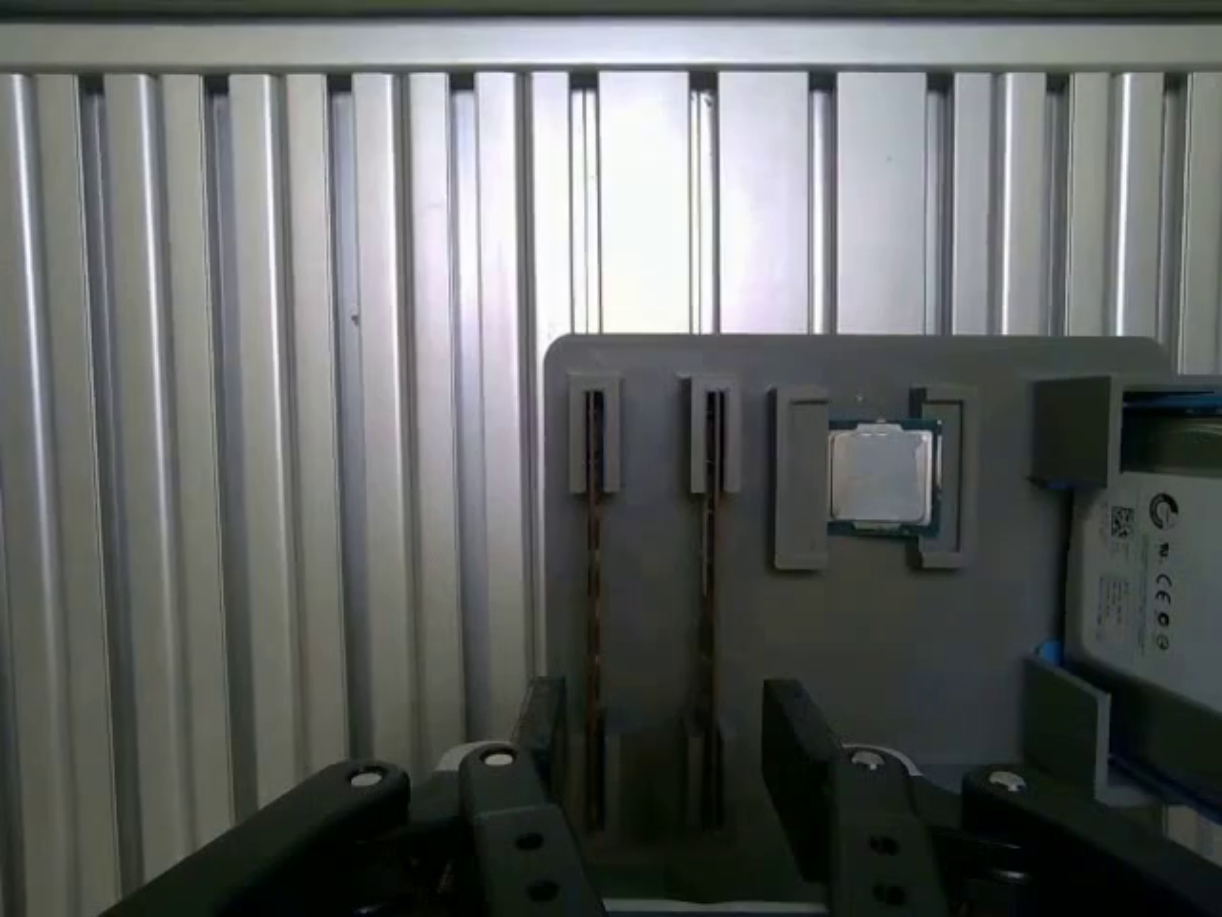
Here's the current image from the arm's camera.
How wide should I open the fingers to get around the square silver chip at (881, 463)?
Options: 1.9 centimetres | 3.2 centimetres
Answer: 3.2 centimetres
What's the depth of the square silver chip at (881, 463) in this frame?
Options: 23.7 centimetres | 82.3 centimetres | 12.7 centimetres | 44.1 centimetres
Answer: 23.7 centimetres
